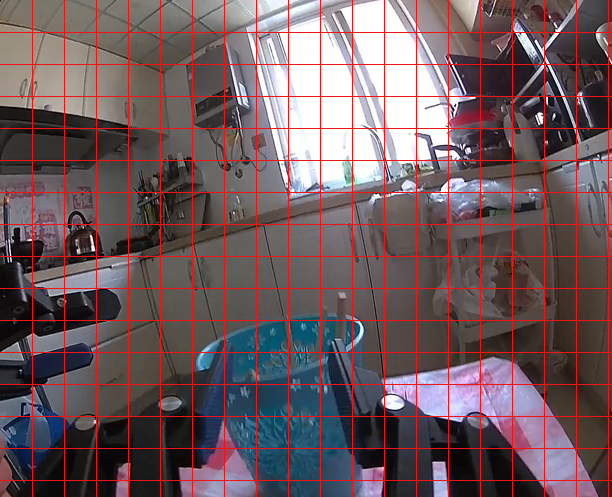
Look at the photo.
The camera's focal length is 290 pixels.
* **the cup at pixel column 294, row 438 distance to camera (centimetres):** 15.9
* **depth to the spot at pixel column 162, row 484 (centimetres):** 4.1
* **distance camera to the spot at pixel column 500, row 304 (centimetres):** 77.2
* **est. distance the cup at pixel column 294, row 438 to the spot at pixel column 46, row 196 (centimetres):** 202.1
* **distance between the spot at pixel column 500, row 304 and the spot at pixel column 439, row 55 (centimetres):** 146.4
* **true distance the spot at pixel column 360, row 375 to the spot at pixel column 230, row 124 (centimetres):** 192.6
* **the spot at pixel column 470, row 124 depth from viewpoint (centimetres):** 104.9
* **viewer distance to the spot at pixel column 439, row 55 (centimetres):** 132.6
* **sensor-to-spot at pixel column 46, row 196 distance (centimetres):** 126.3
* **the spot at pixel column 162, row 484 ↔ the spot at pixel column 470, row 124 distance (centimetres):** 140.4
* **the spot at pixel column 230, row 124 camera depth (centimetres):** 173.9
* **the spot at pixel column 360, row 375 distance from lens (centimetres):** 9.1
